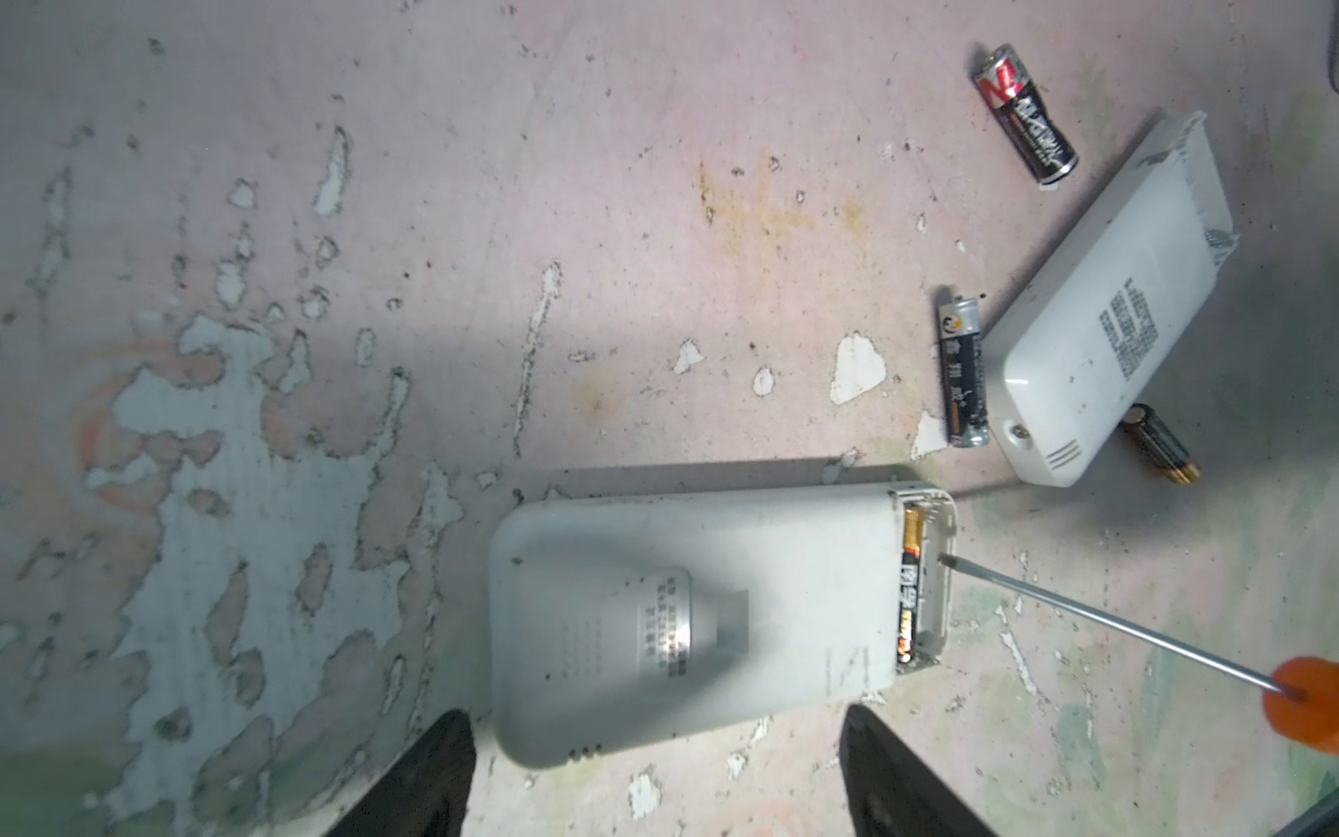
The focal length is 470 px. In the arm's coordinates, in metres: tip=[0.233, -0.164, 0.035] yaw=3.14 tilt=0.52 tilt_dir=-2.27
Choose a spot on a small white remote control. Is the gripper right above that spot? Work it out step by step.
Small white remote control: at (687, 616)
Where the gripper would land: (629, 698)
Error right in the image: about 0.015 m
Error up in the image: about 0.015 m
Image right, in the arm's axes = (cos(yaw), sin(yaw)) = (cos(3.14), sin(3.14)) = (-1.000, 0.002)
Image up, in the arm's axes = (-sin(yaw), cos(yaw)) = (-0.002, -1.000)
Move = error right * image right + error up * image up = 0.015 * (-1.000, 0.002) + 0.015 * (-0.002, -1.000) = (-0.015, -0.015) m
New position = tip + move = (0.233, -0.164) + (-0.015, -0.015) = (0.218, -0.179) m
Length of the move = sqrt((-0.015)^2 + (-0.015)^2) = 0.021 m
Lined up (within 0.02 m)? 0.021 >= 0.02, so no
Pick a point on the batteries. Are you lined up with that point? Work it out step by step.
Batteries: at (911, 593)
Where the gripper would land: (629, 698)
Error right in the image: about 0.087 m
Error up in the image: about 0.010 m
Image right, in the arm's axes = (cos(yaw), sin(yaw)) = (cos(3.14), sin(3.14)) = (-1.000, 0.002)
Image up, in the arm's axes = (-sin(yaw), cos(yaw)) = (-0.002, -1.000)
Move = error right * image right + error up * image up = 0.087 * (-1.000, 0.002) + 0.010 * (-0.002, -1.000) = (-0.087, -0.010) m
New position = tip + move = (0.233, -0.164) + (-0.087, -0.010) = (0.146, -0.174) m
Length of the move = sqrt((-0.087)^2 + (-0.010)^2) = 0.088 m
Lined up (within 0.02 m)? 0.088 >= 0.02, so no
